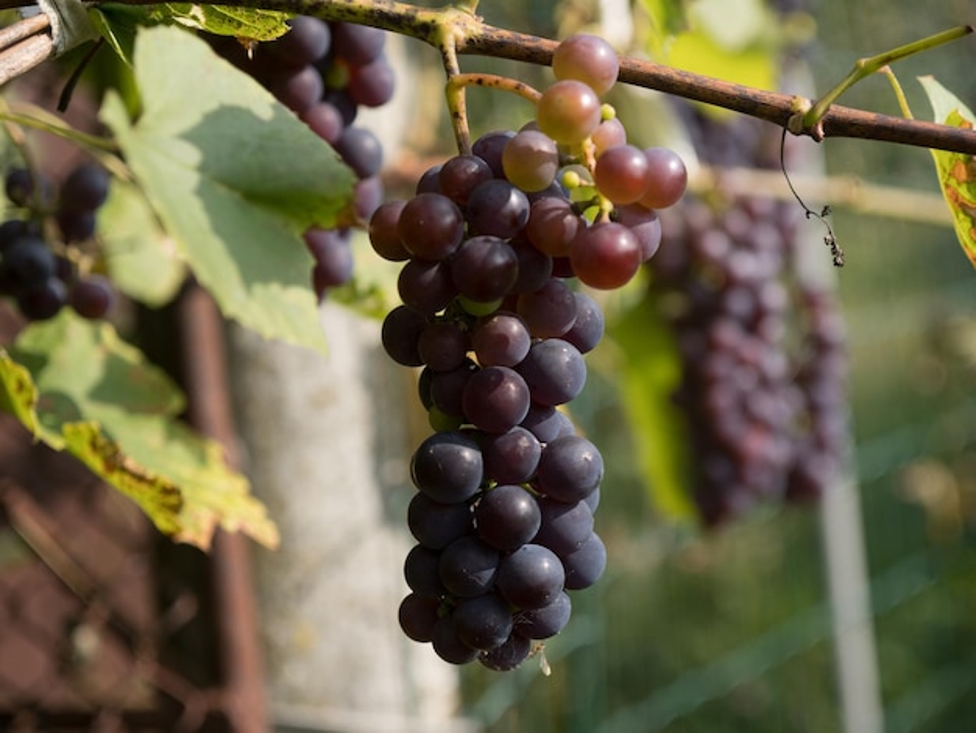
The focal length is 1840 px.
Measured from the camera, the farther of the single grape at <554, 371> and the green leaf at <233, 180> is the green leaf.
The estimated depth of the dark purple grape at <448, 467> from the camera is 425 millimeters.
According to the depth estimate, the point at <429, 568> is 435 millimeters from the camera.
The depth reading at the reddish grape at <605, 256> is 425 millimeters.
